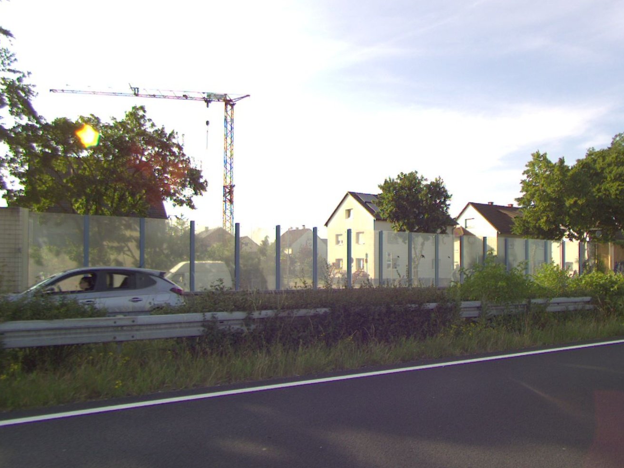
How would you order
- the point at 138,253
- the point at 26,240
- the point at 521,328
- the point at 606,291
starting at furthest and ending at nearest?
the point at 138,253, the point at 26,240, the point at 606,291, the point at 521,328

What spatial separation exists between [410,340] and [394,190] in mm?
23543

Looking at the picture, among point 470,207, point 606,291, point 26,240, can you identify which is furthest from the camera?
point 470,207

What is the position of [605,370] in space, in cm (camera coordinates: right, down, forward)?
(399, 179, 622)

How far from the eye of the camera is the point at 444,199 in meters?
31.6

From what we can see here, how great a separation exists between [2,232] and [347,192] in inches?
1572

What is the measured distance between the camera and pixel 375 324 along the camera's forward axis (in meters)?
7.84

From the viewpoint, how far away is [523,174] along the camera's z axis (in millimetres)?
38524

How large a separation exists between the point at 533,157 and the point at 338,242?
76.3 ft

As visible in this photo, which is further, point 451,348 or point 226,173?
point 226,173

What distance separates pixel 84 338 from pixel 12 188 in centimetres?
1701

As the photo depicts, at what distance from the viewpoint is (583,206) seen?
110 feet

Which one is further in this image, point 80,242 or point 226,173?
point 226,173

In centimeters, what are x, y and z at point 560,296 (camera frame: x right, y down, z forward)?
(576, 140, 1070)

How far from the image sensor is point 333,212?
55576 millimetres

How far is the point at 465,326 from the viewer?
8.26m

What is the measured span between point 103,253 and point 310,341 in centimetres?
1385

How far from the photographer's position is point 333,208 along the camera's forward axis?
55627mm

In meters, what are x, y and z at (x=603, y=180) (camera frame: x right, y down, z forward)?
(23.66, -4.18, 37.81)

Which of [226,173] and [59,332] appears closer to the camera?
[59,332]

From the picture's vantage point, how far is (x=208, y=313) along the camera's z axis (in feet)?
21.9

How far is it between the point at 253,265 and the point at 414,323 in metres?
27.8

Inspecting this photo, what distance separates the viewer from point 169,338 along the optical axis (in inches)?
272
